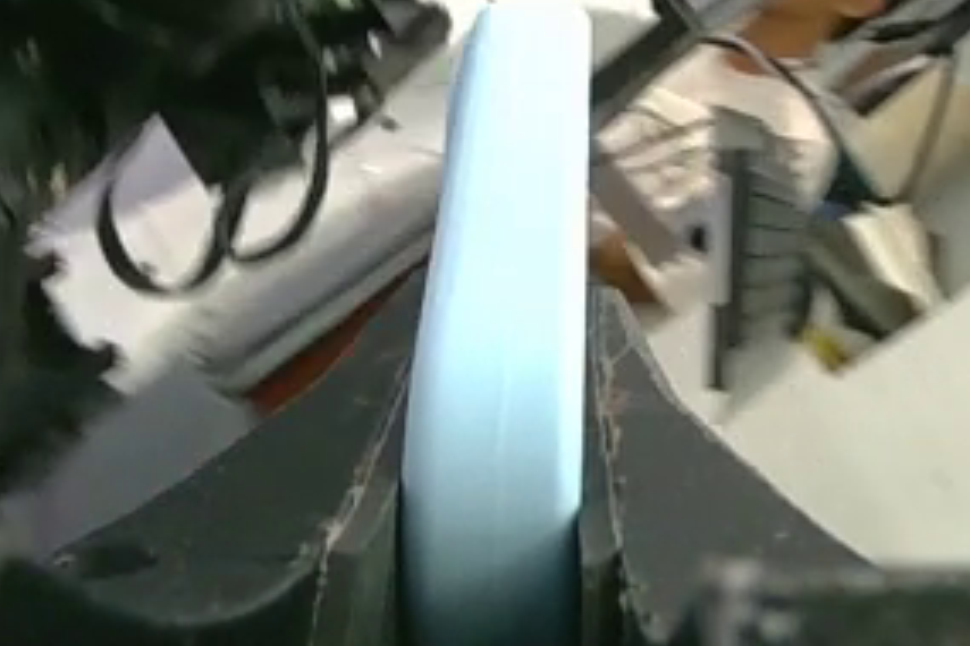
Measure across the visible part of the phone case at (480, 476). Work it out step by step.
Actual span ≈ 1.3 cm
Edge pixels: (400, 476), (584, 478)
Apparent span = √((584 - 400)² + (478 - 476)²) = 184 px
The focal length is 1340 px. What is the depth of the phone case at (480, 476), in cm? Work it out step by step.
Depth = focal length × actual span / apparent span = 1340 × 1.3 / 184 = 9.5 cm
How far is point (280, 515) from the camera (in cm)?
8.2
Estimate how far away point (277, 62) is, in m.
0.349
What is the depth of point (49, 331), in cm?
52.7
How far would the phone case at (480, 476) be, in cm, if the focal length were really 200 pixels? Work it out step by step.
Depth = focal length × actual span / apparent span = 200 × 1.3 / 184 = 1.4 cm
